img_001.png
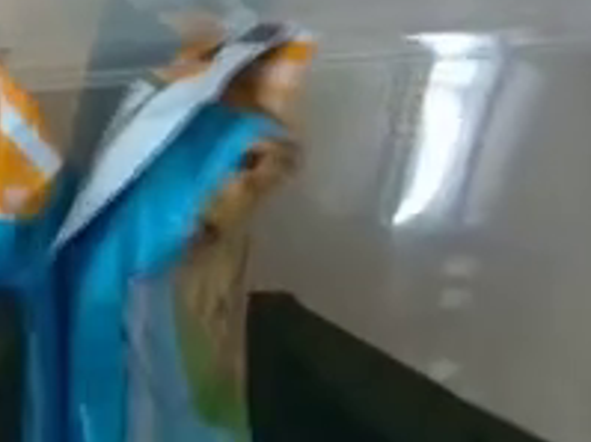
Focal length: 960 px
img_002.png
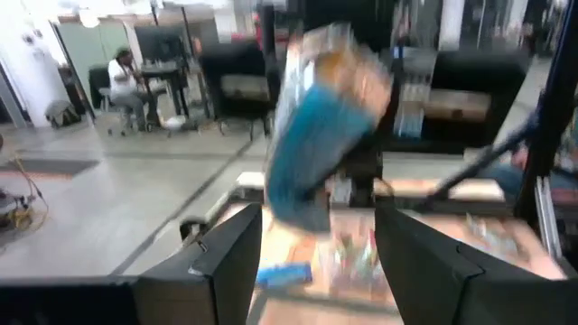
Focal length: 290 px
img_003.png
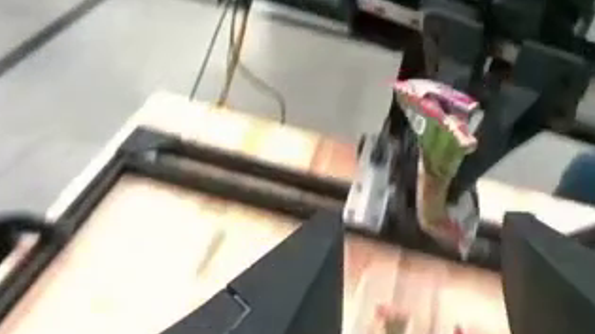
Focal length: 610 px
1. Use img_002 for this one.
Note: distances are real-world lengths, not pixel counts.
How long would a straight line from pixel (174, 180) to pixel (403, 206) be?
Estimated: 103.8 inches.
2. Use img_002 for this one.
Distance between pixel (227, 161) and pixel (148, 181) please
I get 32.0 inches.
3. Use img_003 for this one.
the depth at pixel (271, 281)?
Depth: 3.1 inches.
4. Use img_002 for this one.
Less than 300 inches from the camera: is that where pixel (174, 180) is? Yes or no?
Yes.
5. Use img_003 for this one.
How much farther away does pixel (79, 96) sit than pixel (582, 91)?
80.1 inches more distance.
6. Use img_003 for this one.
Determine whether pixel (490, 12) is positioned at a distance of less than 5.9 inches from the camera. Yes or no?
No.
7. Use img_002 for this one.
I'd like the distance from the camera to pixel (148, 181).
That's 116.5 inches.
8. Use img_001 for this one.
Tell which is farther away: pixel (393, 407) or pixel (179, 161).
My answer is pixel (179, 161).
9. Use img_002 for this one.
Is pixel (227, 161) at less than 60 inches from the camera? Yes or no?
No.
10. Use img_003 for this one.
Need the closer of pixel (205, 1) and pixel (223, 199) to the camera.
Pixel (223, 199) is in front.
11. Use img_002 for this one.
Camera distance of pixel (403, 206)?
Somewhere near 28.2 inches.
